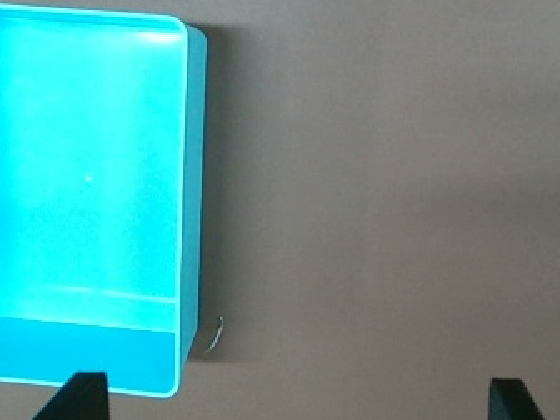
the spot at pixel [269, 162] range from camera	24.2 in.
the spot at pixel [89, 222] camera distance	25.7 in.
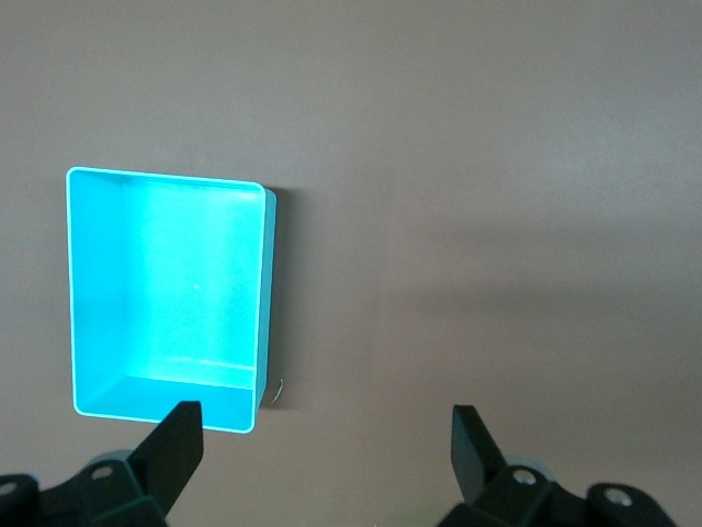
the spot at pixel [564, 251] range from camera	23.5 in.
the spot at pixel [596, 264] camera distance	23.5 in.
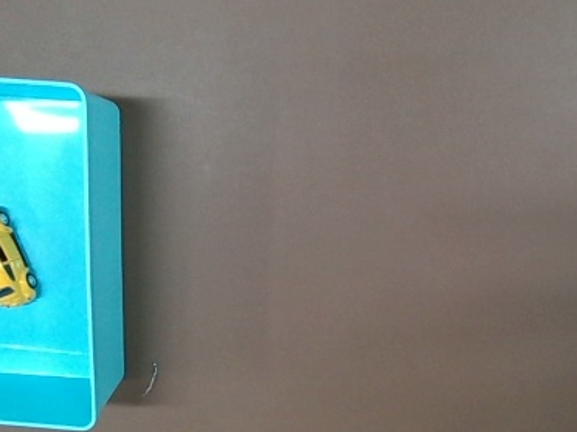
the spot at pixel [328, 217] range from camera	25.0 in.
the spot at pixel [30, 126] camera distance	25.8 in.
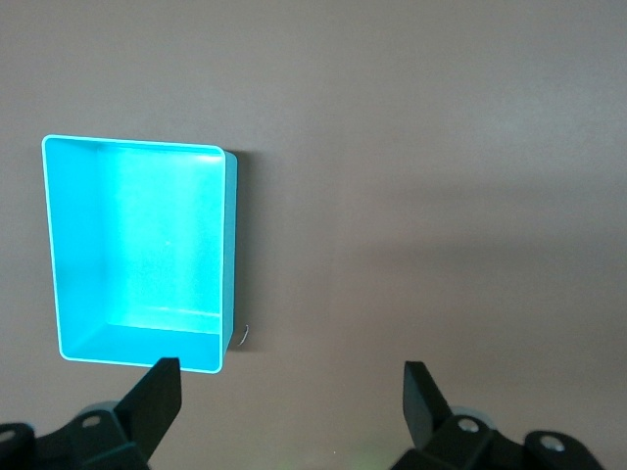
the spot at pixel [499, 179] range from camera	22.6 in.
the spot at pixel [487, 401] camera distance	25.7 in.
